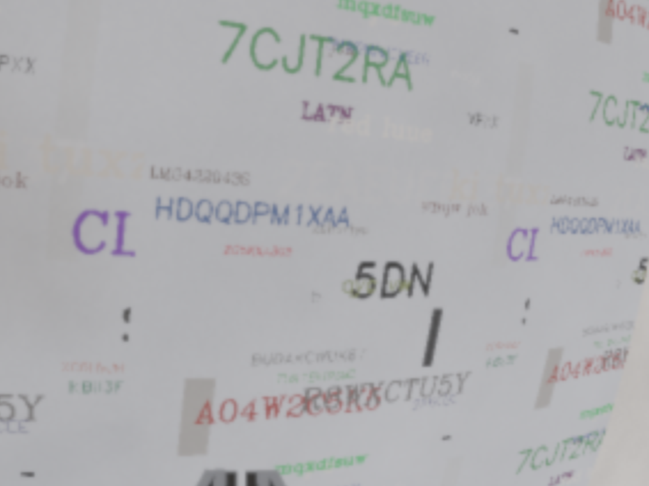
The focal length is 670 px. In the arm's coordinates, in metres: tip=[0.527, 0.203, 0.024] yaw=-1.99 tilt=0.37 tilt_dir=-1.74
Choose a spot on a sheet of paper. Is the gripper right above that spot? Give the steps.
Sheet of paper: at (134, 150)
Spot straight below the gripper: (194, 408)
Offset right in the image ≈ -0.009 m
Offset up in the image ≈ 0.045 m
Image right, in the arm's axes = (cos(yaw), sin(yaw)) = (cos(-1.99), sin(-1.99)) = (-0.407, -0.913)
Image up, in the arm's axes = (-sin(yaw), cos(yaw)) = (0.913, -0.407)
Move = offset right × image right + offset up × image up = -0.009 × (-0.407, -0.913) + 0.045 × (0.913, -0.407) = (0.045, -0.010) m
Target = tip + move = (0.527, 0.203) + (0.045, -0.010) = (0.572, 0.193) m
Length of the move = √(0.045² + (-0.010)²) = 0.046 m
Lined up (within 0.02 m)? 0.046 ≥ 0.02, so no
